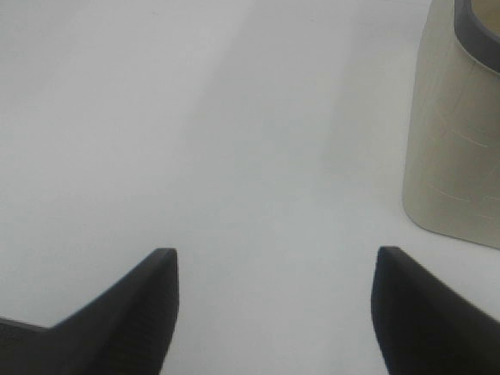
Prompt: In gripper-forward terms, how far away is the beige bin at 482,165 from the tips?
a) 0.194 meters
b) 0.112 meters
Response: a

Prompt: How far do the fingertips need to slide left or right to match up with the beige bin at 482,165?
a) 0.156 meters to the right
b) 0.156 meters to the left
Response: a

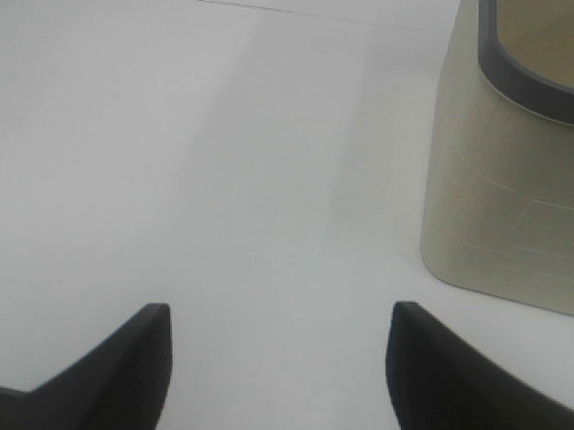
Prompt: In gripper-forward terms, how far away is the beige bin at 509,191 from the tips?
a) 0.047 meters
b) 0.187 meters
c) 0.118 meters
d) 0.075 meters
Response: b

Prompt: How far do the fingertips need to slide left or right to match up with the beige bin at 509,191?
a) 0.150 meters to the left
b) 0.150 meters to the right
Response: b

